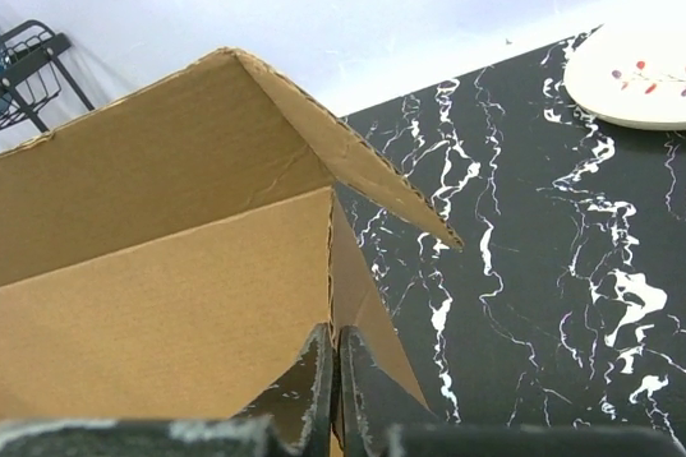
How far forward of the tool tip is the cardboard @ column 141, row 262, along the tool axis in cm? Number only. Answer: 3.9
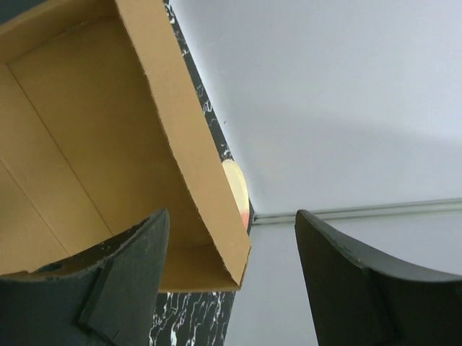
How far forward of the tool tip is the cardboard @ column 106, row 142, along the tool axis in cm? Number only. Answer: 13.5
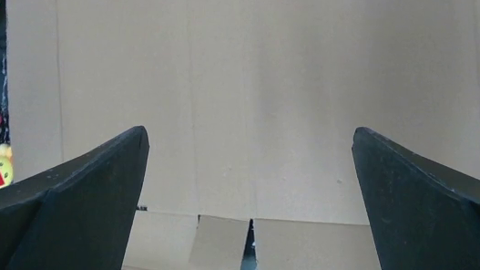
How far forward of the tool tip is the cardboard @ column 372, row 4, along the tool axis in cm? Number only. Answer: 15.0
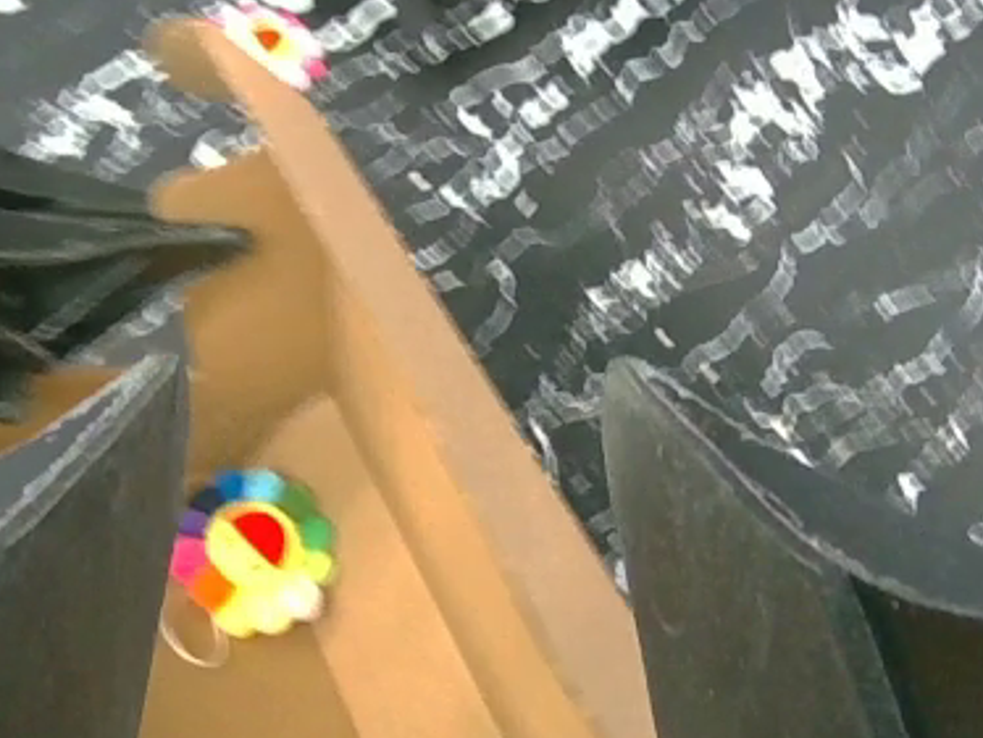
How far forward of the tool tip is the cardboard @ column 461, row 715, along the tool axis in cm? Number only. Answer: 3.4
